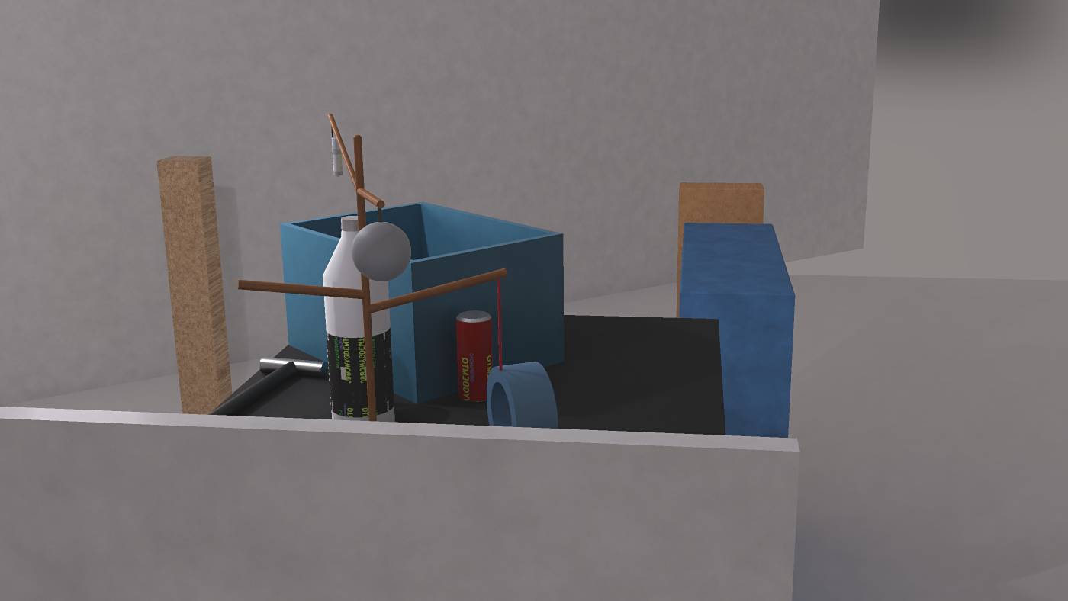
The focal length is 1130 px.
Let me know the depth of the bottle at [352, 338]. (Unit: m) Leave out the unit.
1.53

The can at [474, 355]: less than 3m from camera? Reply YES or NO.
YES

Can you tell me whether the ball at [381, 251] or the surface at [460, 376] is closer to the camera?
ball at [381, 251]

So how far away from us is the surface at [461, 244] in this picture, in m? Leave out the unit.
2.05

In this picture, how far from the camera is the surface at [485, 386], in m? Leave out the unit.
1.71

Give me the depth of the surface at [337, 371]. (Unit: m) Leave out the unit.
1.55

